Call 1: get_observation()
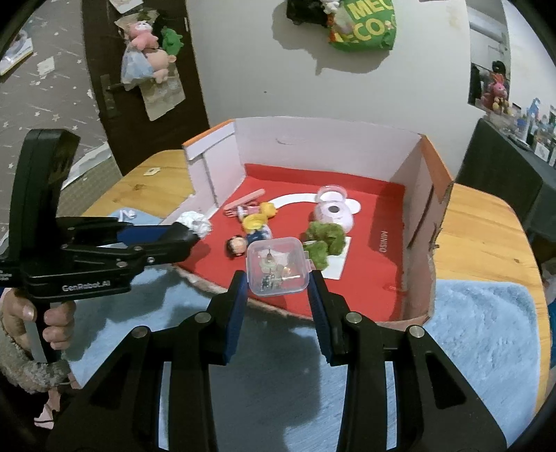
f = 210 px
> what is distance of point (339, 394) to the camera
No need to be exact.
Looks like 0.12 metres.
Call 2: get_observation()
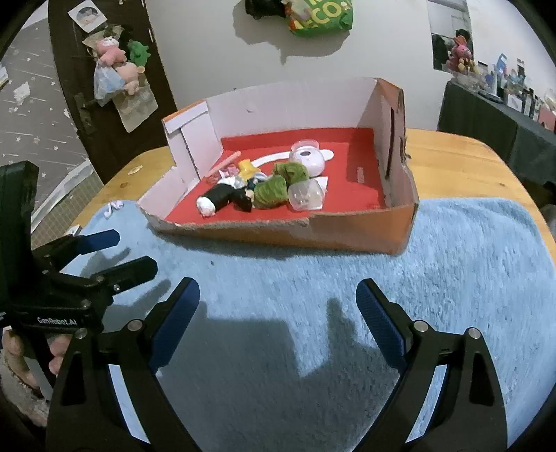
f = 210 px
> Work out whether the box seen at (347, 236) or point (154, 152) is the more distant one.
point (154, 152)
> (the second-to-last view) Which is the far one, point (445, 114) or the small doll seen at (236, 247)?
Point (445, 114) lies farther out.
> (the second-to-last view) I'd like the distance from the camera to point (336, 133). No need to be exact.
Maybe 0.26 metres.
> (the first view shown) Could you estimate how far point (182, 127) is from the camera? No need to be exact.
Depth: 1.30 metres.
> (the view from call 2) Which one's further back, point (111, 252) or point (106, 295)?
My answer is point (111, 252).
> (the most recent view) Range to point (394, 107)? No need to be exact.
That's 0.15 metres.
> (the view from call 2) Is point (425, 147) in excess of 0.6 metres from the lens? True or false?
false
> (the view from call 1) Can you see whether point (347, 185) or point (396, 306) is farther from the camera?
That would be point (347, 185).
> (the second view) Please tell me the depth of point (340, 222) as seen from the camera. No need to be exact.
That's 0.13 metres.
